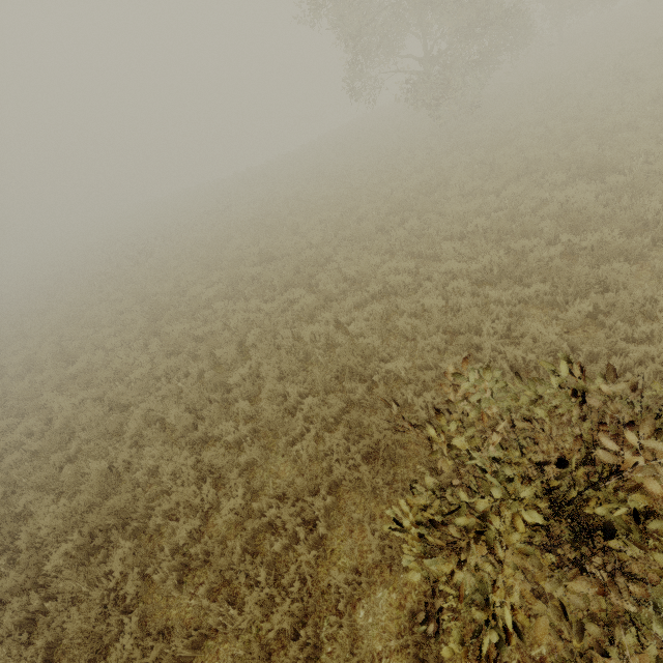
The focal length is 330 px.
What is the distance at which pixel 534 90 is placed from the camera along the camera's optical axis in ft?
54.9

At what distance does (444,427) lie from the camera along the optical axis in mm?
2467

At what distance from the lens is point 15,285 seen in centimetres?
3303

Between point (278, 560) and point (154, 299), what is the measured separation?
40.2ft

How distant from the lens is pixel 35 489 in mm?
7180

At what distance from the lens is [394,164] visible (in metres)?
16.8

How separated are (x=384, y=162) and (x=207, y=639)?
19.8m

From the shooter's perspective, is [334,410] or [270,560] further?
[334,410]

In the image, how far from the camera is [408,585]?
393cm

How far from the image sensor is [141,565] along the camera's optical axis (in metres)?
5.16

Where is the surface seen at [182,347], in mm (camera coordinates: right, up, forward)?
(-4467, -482, 9961)

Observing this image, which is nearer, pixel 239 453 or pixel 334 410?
pixel 334 410

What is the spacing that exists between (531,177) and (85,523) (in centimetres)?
1376

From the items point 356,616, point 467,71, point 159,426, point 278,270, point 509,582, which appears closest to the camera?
point 509,582

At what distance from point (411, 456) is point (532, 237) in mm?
5931

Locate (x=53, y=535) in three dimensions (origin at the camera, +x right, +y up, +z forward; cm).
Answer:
(-485, -355, 579)

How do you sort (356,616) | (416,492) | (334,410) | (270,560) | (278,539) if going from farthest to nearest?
(334,410), (278,539), (270,560), (356,616), (416,492)

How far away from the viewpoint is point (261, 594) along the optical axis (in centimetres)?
393

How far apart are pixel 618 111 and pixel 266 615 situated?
1678cm

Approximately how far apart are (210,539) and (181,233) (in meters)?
20.1

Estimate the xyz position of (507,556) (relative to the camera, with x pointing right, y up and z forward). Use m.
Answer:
(0.89, -1.15, 1.69)

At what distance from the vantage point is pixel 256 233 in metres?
16.7

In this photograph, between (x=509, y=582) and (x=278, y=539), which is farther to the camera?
(x=278, y=539)
